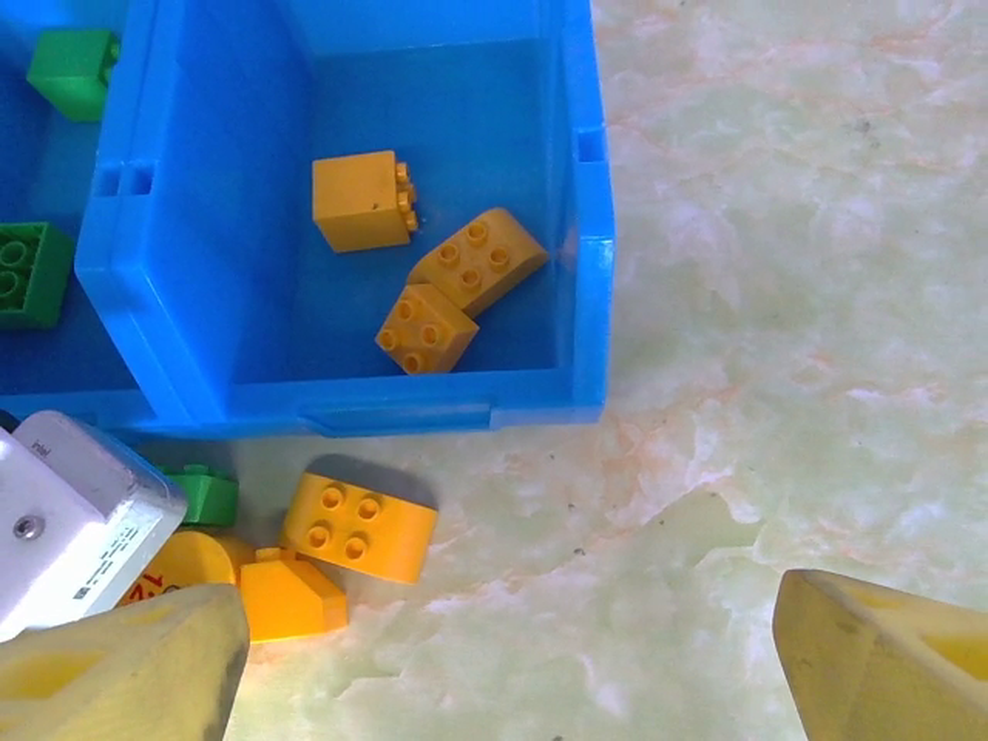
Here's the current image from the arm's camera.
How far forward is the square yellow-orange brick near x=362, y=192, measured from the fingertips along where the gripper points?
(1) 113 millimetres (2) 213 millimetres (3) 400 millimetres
2
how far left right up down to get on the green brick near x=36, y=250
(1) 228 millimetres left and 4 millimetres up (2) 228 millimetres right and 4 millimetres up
1
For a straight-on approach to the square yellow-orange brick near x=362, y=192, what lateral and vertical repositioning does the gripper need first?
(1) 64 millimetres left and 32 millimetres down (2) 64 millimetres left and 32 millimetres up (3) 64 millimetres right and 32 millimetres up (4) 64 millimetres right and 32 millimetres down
2
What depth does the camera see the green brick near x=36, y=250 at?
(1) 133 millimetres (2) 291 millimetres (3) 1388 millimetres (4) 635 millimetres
2
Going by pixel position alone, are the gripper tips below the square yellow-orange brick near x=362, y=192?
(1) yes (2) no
1
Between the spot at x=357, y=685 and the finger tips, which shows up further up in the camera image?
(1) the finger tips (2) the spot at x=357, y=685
1
